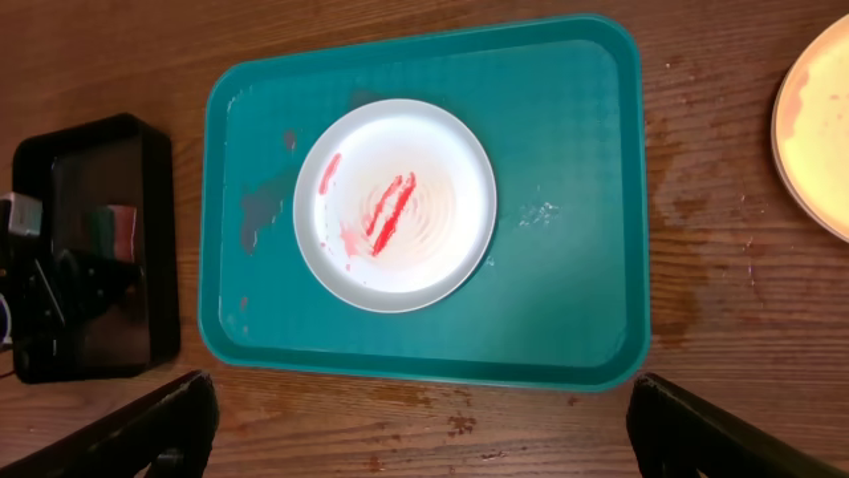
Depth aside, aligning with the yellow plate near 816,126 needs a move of 0.279m to the right and 0.017m up.
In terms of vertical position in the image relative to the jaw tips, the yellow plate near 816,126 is further up.
